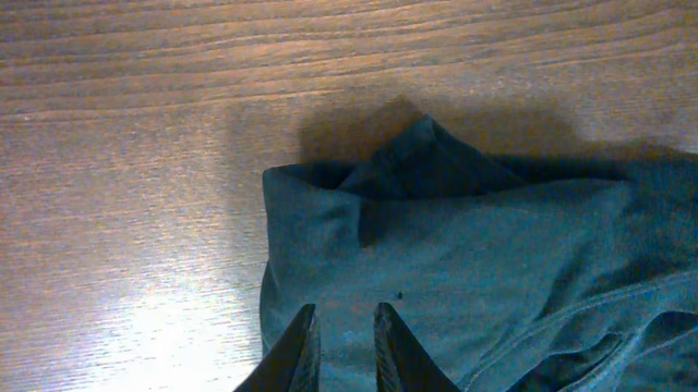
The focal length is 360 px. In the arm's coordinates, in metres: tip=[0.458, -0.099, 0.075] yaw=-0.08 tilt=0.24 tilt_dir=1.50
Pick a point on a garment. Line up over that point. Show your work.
Garment: pixel (527, 254)
Spot straight below the gripper: (347, 270)
Error right in the picture ≈ 0.067 m
Error up in the picture ≈ 0.005 m
Picture right, in the arm's axes = (cos(yaw), sin(yaw)) = (cos(-0.08), sin(-0.08)) = (0.997, -0.080)
Picture up, in the arm's axes = (-sin(yaw), cos(yaw)) = (0.080, 0.997)
Move = error right * picture right + error up * picture up = 0.067 * (0.997, -0.080) + 0.005 * (0.080, 0.997) = (0.067, 0.000) m
New position = tip + move = (0.458, -0.099) + (0.067, 0.000) = (0.525, -0.099) m
Length of the move = sqrt(0.067^2 + 0.000^2) = 0.067 m
Lined up before moving (within 0.02 m)? 0.067 >= 0.02, so no
